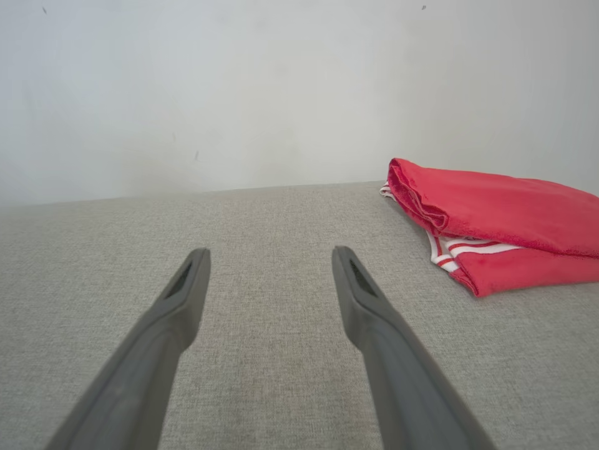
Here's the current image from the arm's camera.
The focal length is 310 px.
[request] Give me the range from the camera to the point at (x=307, y=419). [cm] Reply in plain English.
[reply] Depth: 15.0 cm.
[request] Give me the range from the camera to the point at (x=259, y=29). [cm] Reply in plain English.
[reply] Depth: 45.5 cm.
[request] Give me the range from the camera to the point at (x=503, y=295). [cm] Reply in plain English.
[reply] Depth: 21.8 cm.
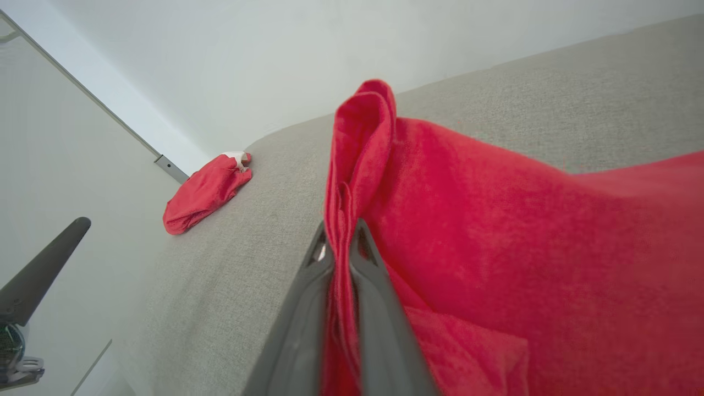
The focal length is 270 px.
[request] Give me the range from the camera to the point at (x=69, y=362). [cm] Reply in plain English.
[reply] Depth: 83.3 cm.
[request] Give me the range from the camera to the point at (x=461, y=98). [cm] Reply in plain English.
[reply] Depth: 29.8 cm.
[request] Give me the range from the camera to the point at (x=99, y=300). [cm] Reply in plain English.
[reply] Depth: 89.7 cm.
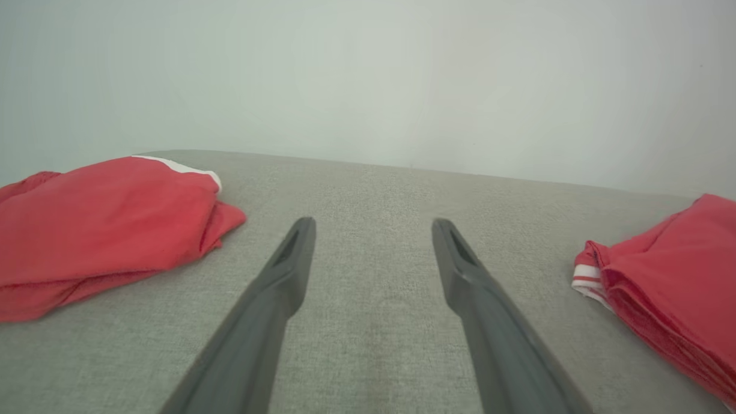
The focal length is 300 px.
[request] Give me the range from the camera to the point at (x=355, y=300). [cm] Reply in plain English.
[reply] Depth: 20.1 cm.
[request] Give me the range from the camera to the point at (x=140, y=17). [cm] Reply in plain English.
[reply] Depth: 43.8 cm.
[request] Give me the range from the camera to the point at (x=421, y=252). [cm] Reply in plain English.
[reply] Depth: 24.5 cm.
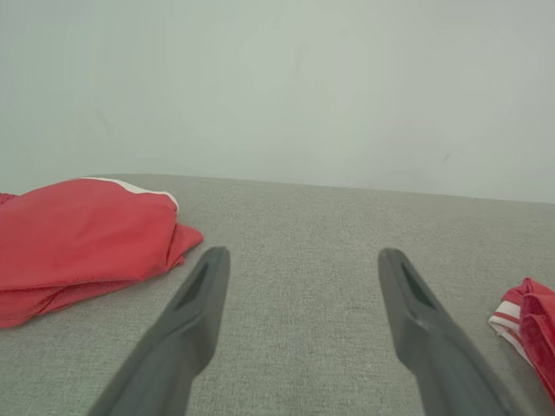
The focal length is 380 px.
[request] Give me the range from the camera to the point at (x=234, y=217). [cm] Reply in plain English.
[reply] Depth: 37.3 cm.
[request] Give me the range from the camera to the point at (x=199, y=309). [cm] Reply in plain English.
[reply] Depth: 8.3 cm.
[request] Give me the range from the camera to the point at (x=466, y=369). [cm] Reply in plain English.
[reply] Depth: 6.6 cm.
